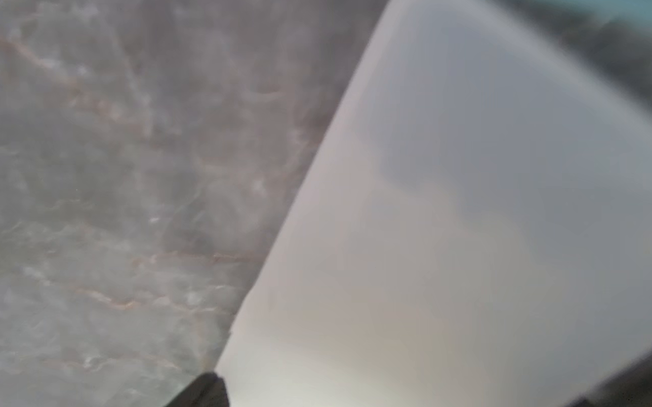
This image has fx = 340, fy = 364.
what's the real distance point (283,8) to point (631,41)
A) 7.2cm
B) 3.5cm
A
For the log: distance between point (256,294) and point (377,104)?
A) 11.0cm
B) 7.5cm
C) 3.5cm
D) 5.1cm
B
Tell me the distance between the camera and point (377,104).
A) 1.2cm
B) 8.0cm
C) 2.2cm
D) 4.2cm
B
